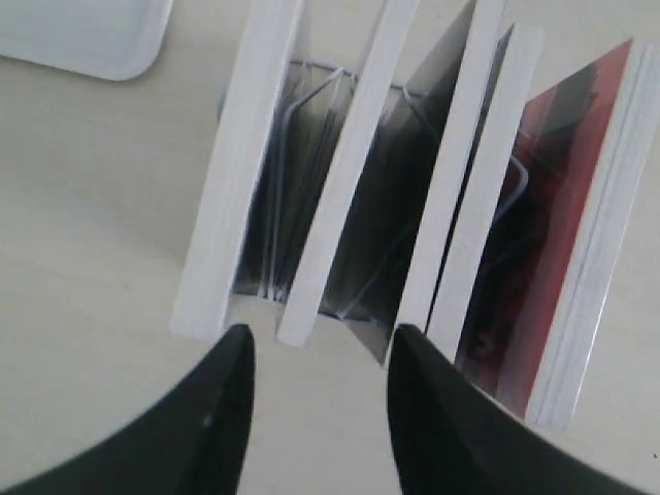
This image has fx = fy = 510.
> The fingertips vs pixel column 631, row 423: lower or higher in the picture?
higher
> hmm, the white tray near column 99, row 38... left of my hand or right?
left
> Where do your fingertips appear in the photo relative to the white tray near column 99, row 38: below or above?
below
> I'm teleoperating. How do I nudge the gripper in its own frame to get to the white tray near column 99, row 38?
left: 0.174m, then up: 0.070m, then forward: 0.327m
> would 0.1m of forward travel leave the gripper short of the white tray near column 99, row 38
yes
